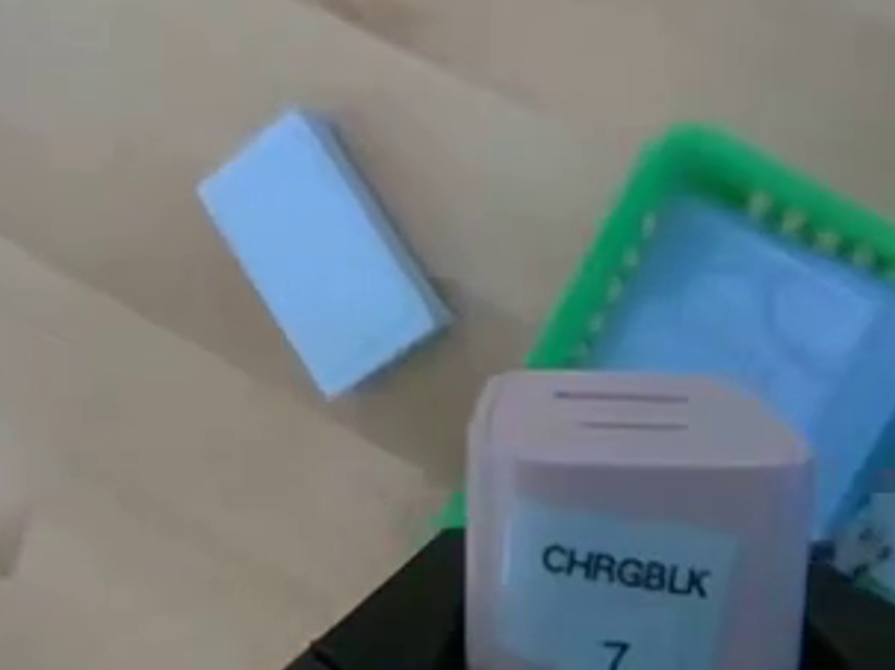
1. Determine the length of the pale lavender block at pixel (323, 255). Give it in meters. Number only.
0.064
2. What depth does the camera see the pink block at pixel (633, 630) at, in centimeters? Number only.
7.1
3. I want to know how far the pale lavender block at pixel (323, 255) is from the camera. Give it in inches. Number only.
9.0
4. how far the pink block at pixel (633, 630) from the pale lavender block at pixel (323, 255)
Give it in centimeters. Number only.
17.6
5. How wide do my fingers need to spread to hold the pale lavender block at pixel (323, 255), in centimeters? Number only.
3.8
